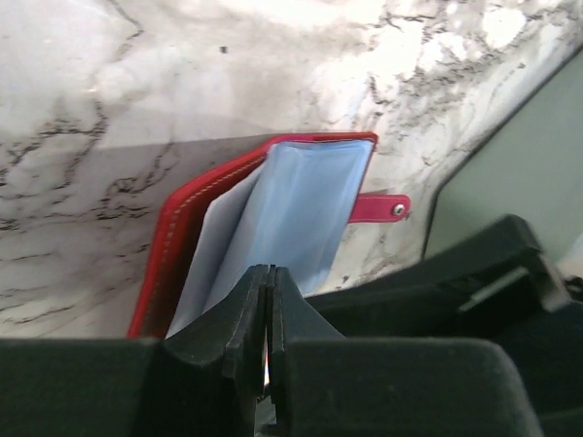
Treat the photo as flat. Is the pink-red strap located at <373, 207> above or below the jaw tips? The pink-red strap located at <373, 207> appears above the jaw tips in the photo.
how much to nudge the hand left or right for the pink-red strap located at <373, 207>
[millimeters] Estimate: 65 mm right.
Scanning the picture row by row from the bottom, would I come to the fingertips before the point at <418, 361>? No.
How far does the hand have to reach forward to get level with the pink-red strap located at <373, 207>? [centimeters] 9.3 cm ahead.
